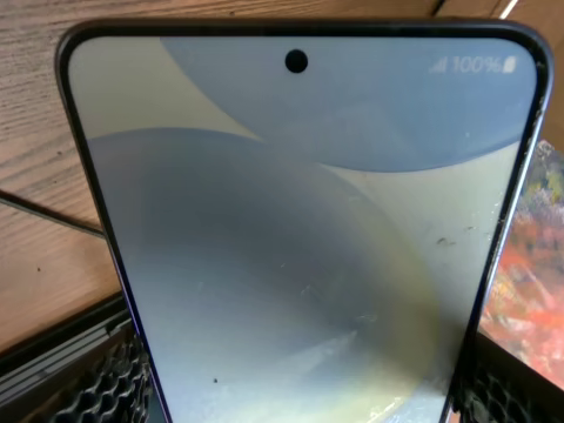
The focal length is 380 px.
- the lit light-blue phone at x=299, y=223 depth (from camera): 7.4cm
- the point at x=62, y=227 depth (from camera): 25.4cm
- deeper of the point at x=33, y=175 and the point at x=240, y=103: the point at x=33, y=175
- closer one (the point at x=38, y=308, the point at x=421, y=219): the point at x=421, y=219
- sensor-to-point at x=424, y=209 distance: 7.1cm
- viewer distance to the point at x=376, y=105: 6.2cm
